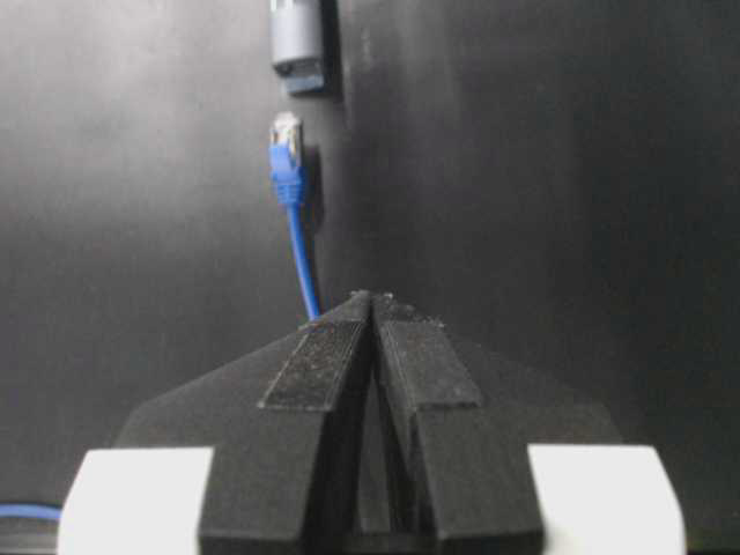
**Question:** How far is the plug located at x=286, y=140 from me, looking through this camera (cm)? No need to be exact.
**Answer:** It's 29 cm away.

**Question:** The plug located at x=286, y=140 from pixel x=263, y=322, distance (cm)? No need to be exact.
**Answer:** Around 7 cm, point to point.

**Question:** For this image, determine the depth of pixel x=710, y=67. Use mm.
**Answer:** Pixel x=710, y=67 sits about 296 mm away.

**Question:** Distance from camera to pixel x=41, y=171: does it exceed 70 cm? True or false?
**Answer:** false

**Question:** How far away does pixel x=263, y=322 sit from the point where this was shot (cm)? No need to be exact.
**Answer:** I'd estimate 30 cm.

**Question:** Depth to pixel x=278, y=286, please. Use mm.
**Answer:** Estimated at 301 mm.

